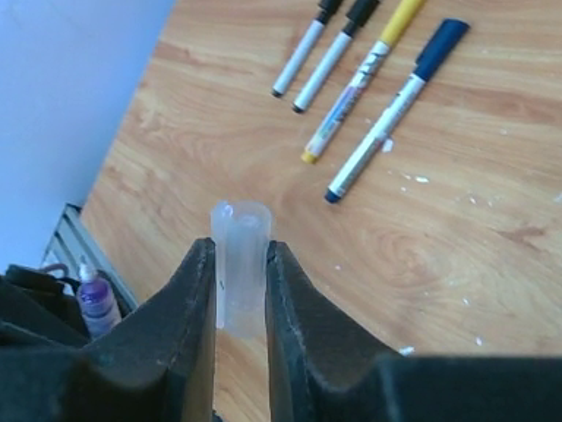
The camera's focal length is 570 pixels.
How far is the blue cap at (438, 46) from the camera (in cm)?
33.2
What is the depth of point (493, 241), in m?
0.289
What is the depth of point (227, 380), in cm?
41.8
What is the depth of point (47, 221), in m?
0.826
